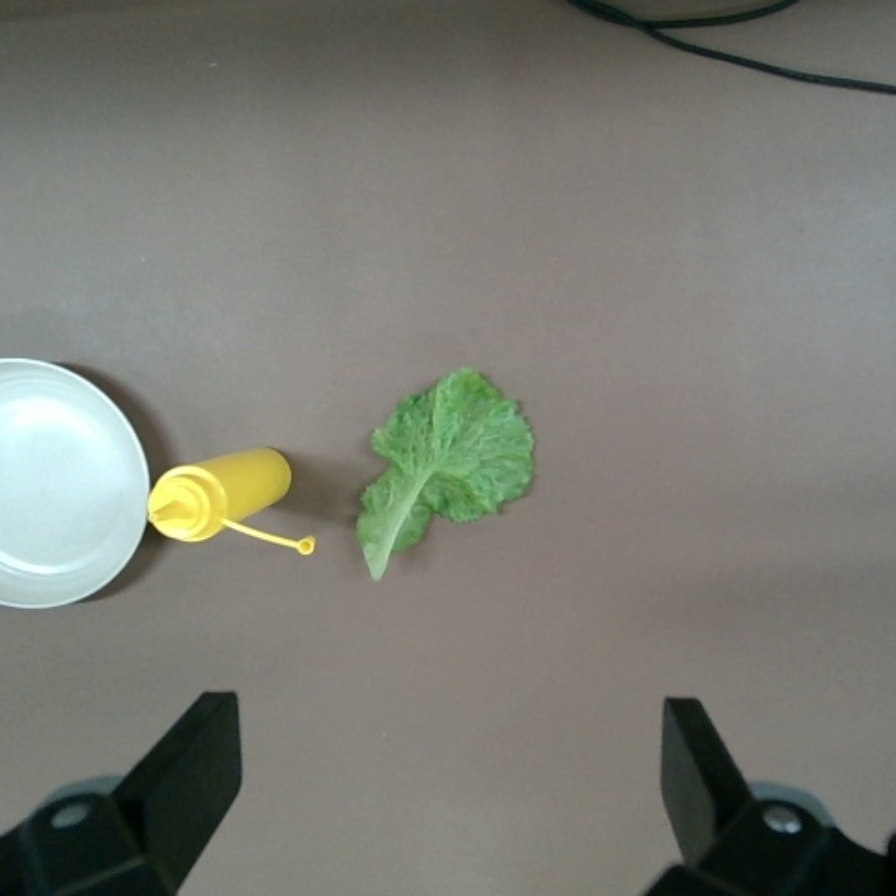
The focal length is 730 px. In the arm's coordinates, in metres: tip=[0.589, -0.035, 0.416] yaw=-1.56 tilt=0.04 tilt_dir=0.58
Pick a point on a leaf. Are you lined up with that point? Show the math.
Leaf: pixel (456, 443)
Going straight down, the gripper lands at: (498, 485)
Offset right in the picture ≈ -0.033 m
Offset up in the picture ≈ 0.034 m
Picture right, in the arm's axes = (cos(yaw), sin(yaw)) = (cos(-1.56), sin(-1.56)) = (0.011, -1.000)
Picture up, in the arm's axes = (-sin(yaw), cos(yaw)) = (1.000, 0.011)
Move = offset right · picture right + offset up · picture up = -0.033 · (0.011, -1.000) + 0.034 · (1.000, 0.011) = (0.034, 0.033) m
Target = tip + move = (0.589, -0.035) + (0.034, 0.033) = (0.623, -0.002) m
Distance to move = √(0.034² + 0.033²) = 0.047 m
Lined up (within 0.02 m)? 0.047 ≥ 0.02, so no
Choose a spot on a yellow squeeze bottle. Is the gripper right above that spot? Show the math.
Yellow squeeze bottle: pixel (198, 499)
Going straight down, the gripper lands at: (498, 485)
Offset right in the picture ≈ -0.177 m
Offset up in the picture ≈ 0.011 m
Picture right, in the arm's axes = (cos(yaw), sin(yaw)) = (cos(-1.56), sin(-1.56)) = (0.011, -1.000)
Picture up, in the arm's axes = (-sin(yaw), cos(yaw)) = (1.000, 0.011)
Move = offset right · picture right + offset up · picture up = -0.177 · (0.011, -1.000) + 0.011 · (1.000, 0.011) = (0.009, 0.177) m
Target = tip + move = (0.589, -0.035) + (0.009, 0.177) = (0.598, 0.142) m
Distance to move = √(0.009² + 0.177²) = 0.177 m
Lined up (within 0.02 m)? 0.177 ≥ 0.02, so no
